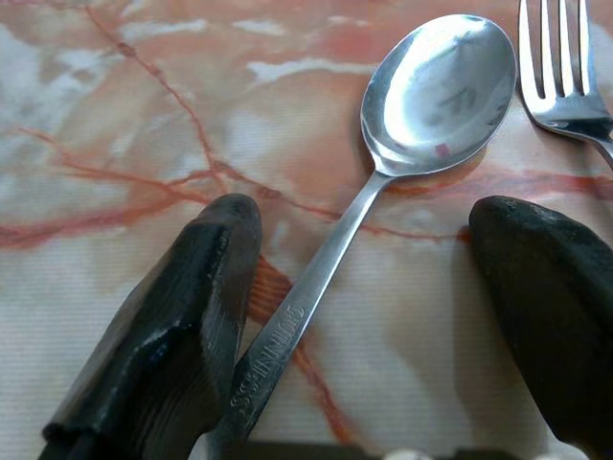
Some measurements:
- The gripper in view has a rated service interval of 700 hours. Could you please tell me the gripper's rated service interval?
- 700 hours
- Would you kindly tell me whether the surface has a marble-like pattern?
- Yes, the surface has a marble-like pattern.
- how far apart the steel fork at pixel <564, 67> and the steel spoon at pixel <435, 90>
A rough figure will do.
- around 45 millimeters
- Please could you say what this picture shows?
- The picture shows a metal spoon and part of a fork on a marble-patterned surface, with two black gripper fingers in the foreground.
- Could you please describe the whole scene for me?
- A shiny metal spoon lies diagonally on a surface with a marble-like pattern of cream, pink and reddish veins. Part of a metal fork is visible at the upper right. Two black gripper fingers reach in from the lower left and the right, on either side of the spoon.
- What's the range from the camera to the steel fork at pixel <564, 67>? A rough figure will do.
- around 120 millimeters
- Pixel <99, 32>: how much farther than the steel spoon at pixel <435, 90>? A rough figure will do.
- around 40 millimeters
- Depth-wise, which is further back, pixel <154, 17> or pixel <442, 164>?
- pixel <154, 17>
